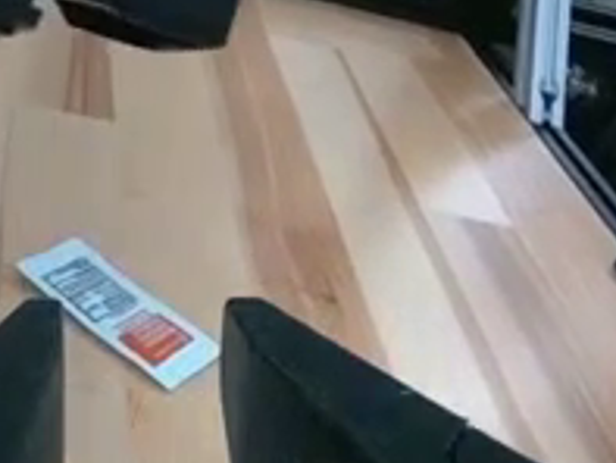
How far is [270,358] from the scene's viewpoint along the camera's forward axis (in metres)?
0.092

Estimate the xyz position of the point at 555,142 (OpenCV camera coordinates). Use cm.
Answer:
(12.3, -4.7, 56.7)

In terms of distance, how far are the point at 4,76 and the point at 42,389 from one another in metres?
0.358

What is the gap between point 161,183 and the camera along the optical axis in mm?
387

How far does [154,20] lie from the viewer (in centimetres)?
27.1

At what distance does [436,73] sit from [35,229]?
0.318 m

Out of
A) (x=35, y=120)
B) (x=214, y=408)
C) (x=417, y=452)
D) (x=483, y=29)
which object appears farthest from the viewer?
(x=483, y=29)

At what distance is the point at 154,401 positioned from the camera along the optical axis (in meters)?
0.289

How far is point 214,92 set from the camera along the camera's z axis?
1.547 ft

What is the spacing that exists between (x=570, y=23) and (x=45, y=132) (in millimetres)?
391

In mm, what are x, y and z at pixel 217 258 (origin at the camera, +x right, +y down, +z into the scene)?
(-33, 9, 361)

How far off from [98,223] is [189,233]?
35mm

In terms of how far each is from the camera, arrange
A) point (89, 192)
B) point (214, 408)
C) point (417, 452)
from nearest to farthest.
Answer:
point (417, 452) < point (214, 408) < point (89, 192)

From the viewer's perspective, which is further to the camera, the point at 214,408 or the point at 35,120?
the point at 35,120

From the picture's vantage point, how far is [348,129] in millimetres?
489

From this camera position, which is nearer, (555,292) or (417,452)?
(417,452)

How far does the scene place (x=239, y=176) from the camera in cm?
41.5

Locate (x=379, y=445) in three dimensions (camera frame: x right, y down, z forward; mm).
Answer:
(5, 15, 76)

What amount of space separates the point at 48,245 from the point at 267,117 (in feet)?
0.540

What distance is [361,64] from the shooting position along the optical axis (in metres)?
0.565

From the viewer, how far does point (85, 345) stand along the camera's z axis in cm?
29.7

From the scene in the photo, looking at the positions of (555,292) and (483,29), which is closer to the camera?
(555,292)

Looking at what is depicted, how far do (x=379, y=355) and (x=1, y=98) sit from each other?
0.180m
